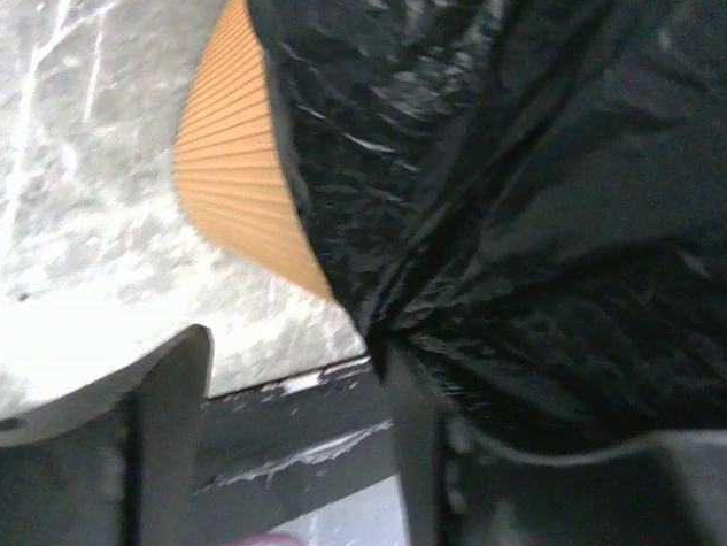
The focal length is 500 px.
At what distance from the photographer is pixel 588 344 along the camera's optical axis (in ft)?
0.30

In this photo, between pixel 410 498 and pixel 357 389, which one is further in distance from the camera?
pixel 357 389

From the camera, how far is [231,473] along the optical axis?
1.148 feet

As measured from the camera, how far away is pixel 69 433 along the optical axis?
0.219 ft

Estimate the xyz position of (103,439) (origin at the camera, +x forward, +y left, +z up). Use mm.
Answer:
(71, 39, -25)

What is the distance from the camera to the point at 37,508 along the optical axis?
5.4cm

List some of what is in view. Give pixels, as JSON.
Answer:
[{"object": "bag", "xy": [541, 170]}]

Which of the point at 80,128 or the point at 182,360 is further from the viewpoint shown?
the point at 80,128

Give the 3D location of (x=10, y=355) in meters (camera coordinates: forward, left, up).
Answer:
(0.261, 0.200, -0.047)

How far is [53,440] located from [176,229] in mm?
257

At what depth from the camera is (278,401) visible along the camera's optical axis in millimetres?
364

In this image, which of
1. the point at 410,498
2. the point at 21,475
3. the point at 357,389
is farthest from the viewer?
the point at 357,389

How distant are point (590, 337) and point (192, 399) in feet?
0.30

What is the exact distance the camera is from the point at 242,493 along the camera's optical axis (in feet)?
1.17

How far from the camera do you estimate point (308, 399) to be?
379 millimetres

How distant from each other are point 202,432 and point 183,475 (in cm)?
23.7

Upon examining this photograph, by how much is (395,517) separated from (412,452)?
1.285ft

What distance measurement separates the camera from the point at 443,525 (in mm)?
81
